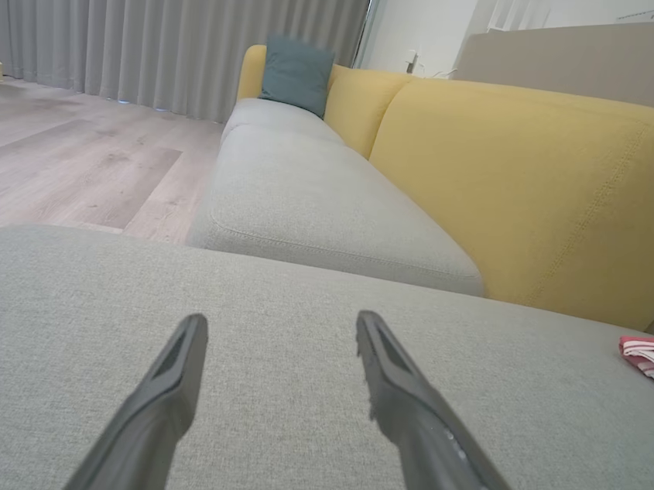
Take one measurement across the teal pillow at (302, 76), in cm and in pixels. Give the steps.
Actual size ≈ 43.4 cm
Edges: (265, 64), (326, 84)
Size in pixels = √((326 − 265)² + (84 − 64)²) = 64 px
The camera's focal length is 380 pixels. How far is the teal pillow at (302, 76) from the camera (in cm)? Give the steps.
Depth = focal length × actual size / size in pixels = 380 × 43.4 / 64 = 257.7 cm
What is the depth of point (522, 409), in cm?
30.8
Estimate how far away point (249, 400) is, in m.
0.26
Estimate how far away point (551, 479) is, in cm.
25.6
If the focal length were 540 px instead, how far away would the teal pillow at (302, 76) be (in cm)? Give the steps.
Depth = focal length × actual size / size in pixels = 540 × 43.4 / 64 = 366.2 cm
